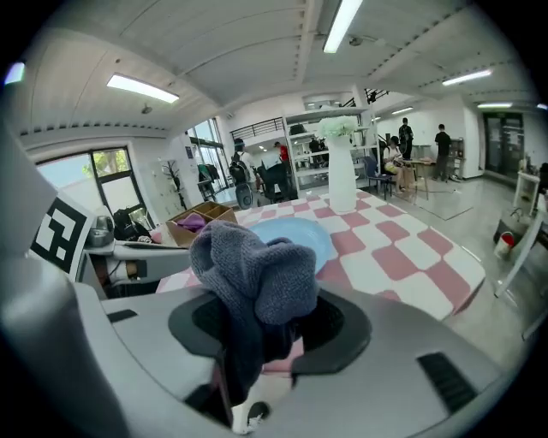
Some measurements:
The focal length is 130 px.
[INFO] estimated depth of the cloth near (257, 275): 7 centimetres
[INFO] the plate near (296, 235) depth from viewpoint: 32 centimetres
[INFO] 3D distance between the cloth near (257, 275) and the plate near (296, 235): 26 centimetres
[INFO] the surface at (193, 180)-the surface at (242, 326) closer to camera: The surface at (242, 326)
